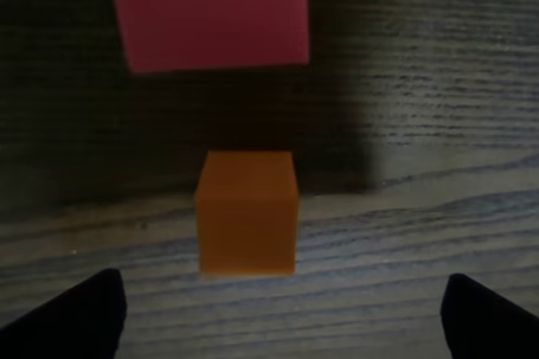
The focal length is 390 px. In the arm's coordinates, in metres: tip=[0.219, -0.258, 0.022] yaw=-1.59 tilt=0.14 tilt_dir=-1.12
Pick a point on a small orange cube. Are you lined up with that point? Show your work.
Small orange cube: at (248, 193)
Spot straight below the gripper: (277, 281)
Offset right in the picture ≈ -0.006 m
Offset up in the picture ≈ 0.025 m
Picture right, in the arm's axes = (cos(yaw), sin(yaw)) = (cos(-1.59), sin(-1.59)) = (-0.019, -1.000)
Picture up, in the arm's axes = (-sin(yaw), cos(yaw)) = (1.000, -0.019)
Move = offset right × picture right + offset up × picture up = -0.006 × (-0.019, -1.000) + 0.025 × (1.000, -0.019) = (0.025, 0.006) m
Goal = tip + move = (0.219, -0.258) + (0.025, 0.006) = (0.244, -0.252) m
Distance to move = √(0.025² + 0.006²) = 0.026 m
Lined up (within 0.02 m)? 0.026 ≥ 0.02, so no
